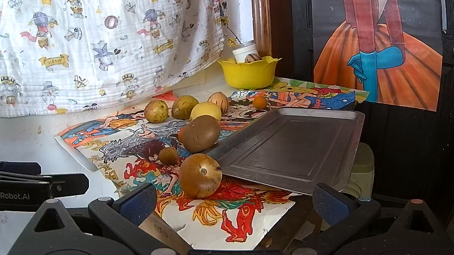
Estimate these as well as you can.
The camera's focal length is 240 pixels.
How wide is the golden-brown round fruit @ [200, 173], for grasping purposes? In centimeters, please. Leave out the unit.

4.7

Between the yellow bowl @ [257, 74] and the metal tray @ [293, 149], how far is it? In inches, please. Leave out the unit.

17.5

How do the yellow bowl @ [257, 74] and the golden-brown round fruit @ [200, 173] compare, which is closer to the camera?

golden-brown round fruit

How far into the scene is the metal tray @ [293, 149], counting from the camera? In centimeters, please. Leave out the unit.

36.0

